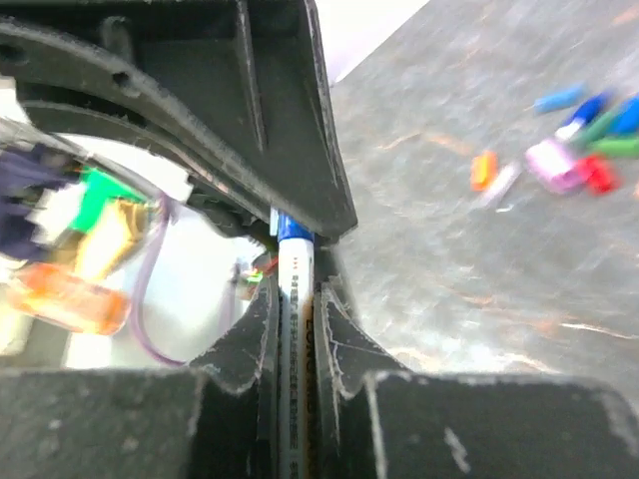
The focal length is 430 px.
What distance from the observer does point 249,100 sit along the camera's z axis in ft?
0.42

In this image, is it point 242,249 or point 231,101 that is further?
point 242,249

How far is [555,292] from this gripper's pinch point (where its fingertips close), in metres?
0.20

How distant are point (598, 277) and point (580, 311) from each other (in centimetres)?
2.4

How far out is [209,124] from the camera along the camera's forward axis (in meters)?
0.13

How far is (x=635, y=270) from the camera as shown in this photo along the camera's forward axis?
0.26 metres

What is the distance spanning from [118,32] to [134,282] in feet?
2.08

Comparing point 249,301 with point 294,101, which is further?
point 249,301

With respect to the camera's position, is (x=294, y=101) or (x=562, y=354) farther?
(x=562, y=354)

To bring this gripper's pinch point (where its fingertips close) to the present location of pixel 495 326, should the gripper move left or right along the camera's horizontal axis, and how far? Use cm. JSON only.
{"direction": "right", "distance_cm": 12.5}

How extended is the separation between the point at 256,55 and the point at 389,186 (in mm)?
295

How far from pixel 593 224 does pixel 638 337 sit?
2.98 inches

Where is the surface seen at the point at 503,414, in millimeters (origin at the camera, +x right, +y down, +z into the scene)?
(14, 13, 33)

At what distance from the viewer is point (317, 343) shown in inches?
3.55

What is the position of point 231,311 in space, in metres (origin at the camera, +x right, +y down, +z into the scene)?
(-0.100, 0.082, 0.485)

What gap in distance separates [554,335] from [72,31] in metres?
0.29

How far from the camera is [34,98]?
140 millimetres

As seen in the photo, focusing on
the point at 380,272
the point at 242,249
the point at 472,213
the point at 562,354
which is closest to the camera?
the point at 562,354

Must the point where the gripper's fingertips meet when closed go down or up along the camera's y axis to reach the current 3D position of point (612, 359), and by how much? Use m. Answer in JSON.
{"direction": "down", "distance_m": 0.050}

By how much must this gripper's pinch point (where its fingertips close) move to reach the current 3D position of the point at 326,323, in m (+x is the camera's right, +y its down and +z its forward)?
(0.009, 0.003, -0.048)

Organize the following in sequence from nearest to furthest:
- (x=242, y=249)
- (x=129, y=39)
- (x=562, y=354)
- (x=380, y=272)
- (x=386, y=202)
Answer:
(x=129, y=39) < (x=562, y=354) < (x=380, y=272) < (x=386, y=202) < (x=242, y=249)

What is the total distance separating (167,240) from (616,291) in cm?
58.8

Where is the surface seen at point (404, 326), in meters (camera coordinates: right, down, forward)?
(0.066, 0.068, 0.339)

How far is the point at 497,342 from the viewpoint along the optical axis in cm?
28.8

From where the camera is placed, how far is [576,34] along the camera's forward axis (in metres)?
0.35

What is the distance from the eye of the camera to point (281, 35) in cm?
13.4

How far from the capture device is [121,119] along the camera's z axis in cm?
14.6
